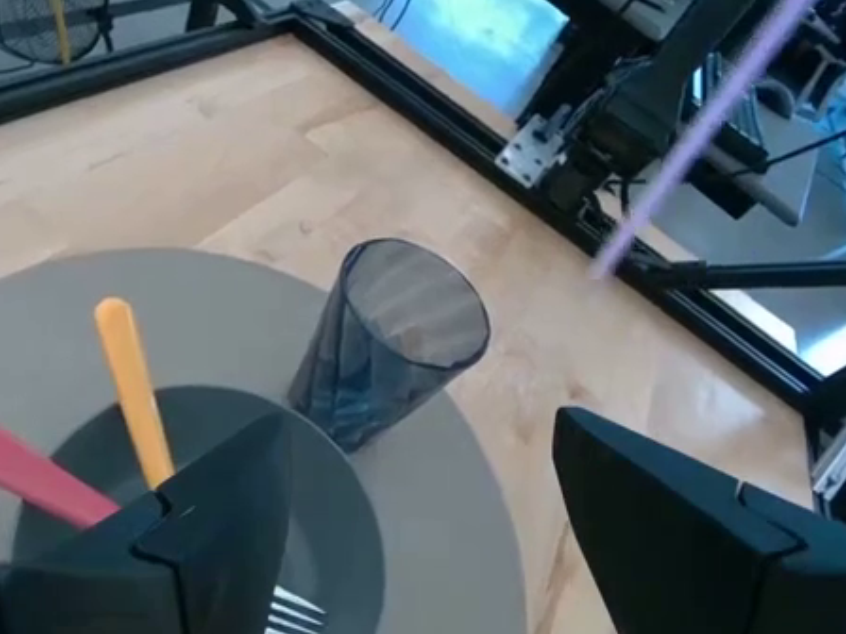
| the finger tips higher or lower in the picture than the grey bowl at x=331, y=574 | Higher |
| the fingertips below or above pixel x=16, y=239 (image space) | Below |
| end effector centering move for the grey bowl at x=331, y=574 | Left by 27 mm and down by 173 mm |
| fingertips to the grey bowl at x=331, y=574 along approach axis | 154 mm |
